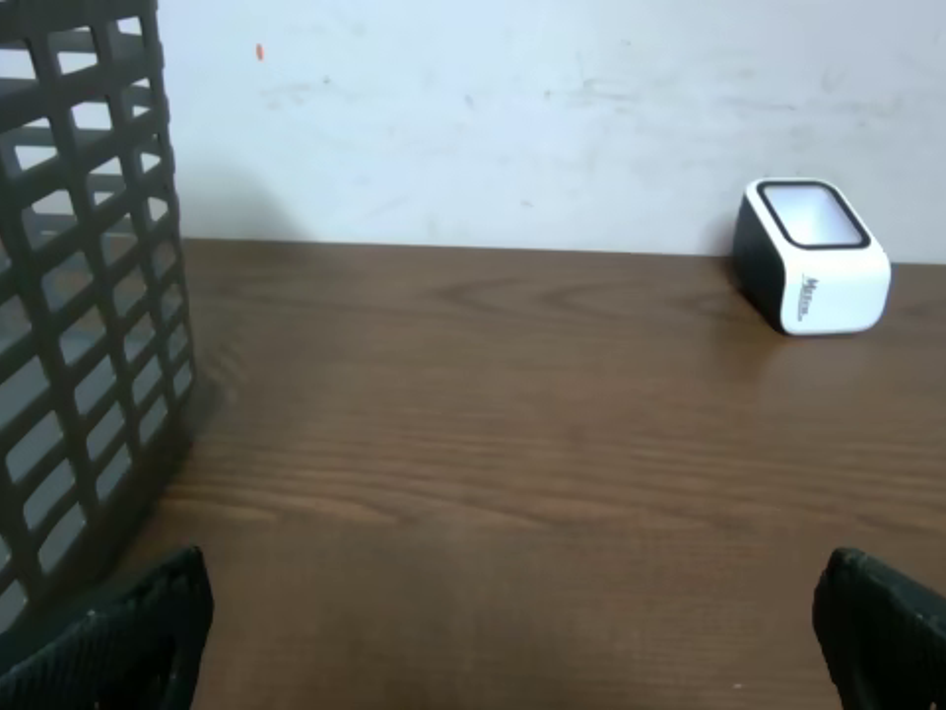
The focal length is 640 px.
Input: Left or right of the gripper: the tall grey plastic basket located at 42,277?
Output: left
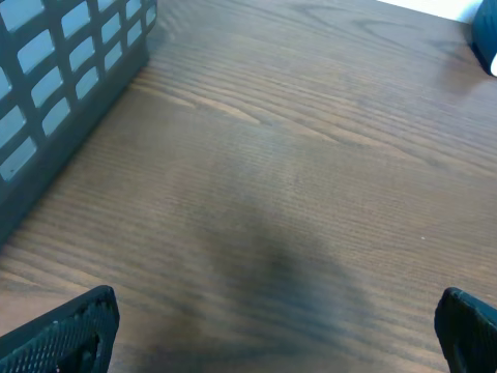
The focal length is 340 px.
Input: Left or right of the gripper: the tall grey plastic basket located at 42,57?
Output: left
